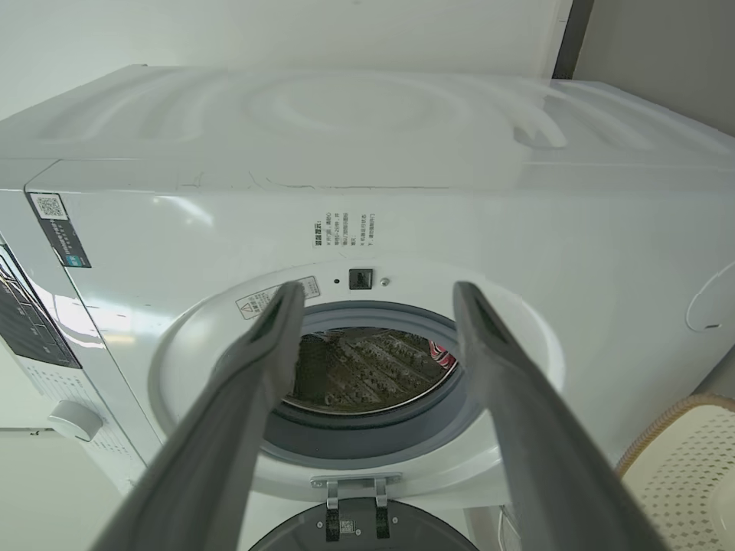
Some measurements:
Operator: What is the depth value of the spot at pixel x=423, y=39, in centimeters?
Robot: approximately 75.0 centimeters
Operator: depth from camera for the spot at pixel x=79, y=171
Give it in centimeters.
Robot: approximately 28.2 centimeters
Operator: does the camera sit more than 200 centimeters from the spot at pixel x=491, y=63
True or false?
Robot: false
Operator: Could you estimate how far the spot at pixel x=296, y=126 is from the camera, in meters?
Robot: approximately 0.405 meters
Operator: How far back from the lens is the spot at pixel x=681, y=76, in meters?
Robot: approximately 0.523 meters
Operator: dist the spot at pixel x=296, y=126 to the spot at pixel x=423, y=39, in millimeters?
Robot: approximately 506 millimeters
